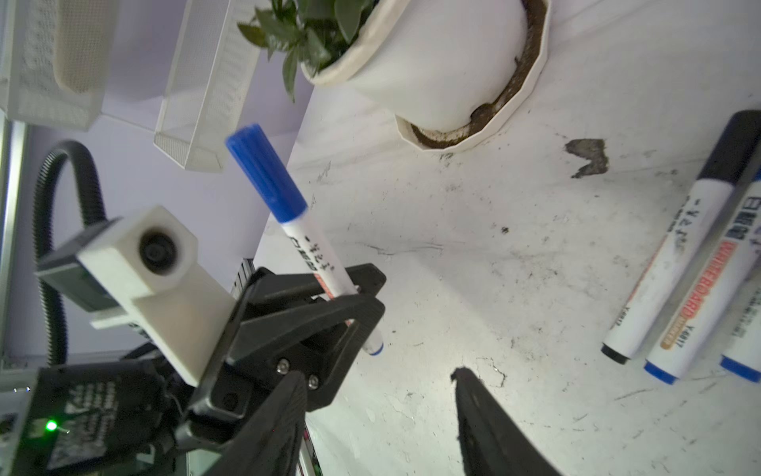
**Which horizontal direction in the frame leads the blue cap near x=249, y=146 to the black cap near x=606, y=349?**
right

**Someone wants to drag the blue cap near x=249, y=146 to the plant pot near x=432, y=56. Do they drag it right or left in the picture?**
right

**Is the blue cap near x=249, y=146 down or up from the black cap near x=606, y=349 as it appears in the image?**
up

